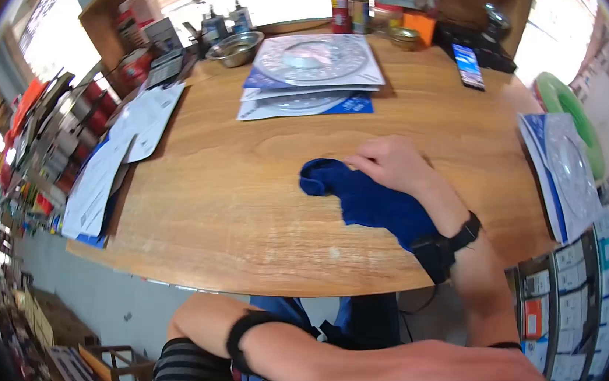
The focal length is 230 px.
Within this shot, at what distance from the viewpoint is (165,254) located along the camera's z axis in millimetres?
335

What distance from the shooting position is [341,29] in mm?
582

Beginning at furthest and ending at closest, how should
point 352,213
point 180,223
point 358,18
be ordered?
1. point 358,18
2. point 180,223
3. point 352,213

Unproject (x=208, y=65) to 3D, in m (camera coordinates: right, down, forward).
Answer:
(-0.316, -0.406, 0.611)

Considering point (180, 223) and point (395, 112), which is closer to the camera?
point (180, 223)

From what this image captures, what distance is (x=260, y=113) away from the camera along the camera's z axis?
1.441ft

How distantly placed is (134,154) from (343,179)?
479mm

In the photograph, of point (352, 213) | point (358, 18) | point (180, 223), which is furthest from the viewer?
point (358, 18)

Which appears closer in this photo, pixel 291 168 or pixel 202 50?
pixel 291 168

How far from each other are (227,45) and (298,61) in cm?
30.5

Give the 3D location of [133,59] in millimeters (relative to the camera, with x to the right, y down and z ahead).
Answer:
(-638, -481, 552)

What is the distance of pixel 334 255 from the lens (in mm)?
299

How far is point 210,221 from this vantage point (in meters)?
0.35

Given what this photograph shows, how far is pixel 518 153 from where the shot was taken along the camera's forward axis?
30.6 cm

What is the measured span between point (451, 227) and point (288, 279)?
22.3 cm

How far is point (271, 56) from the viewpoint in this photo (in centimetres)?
46.6

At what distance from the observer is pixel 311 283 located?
28.6 cm

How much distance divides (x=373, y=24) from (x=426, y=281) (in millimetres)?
732

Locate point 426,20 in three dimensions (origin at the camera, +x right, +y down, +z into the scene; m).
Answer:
(0.387, -0.543, 0.492)

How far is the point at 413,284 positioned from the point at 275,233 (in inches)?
8.23

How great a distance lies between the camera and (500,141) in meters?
0.33

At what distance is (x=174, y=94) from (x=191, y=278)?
0.50 meters
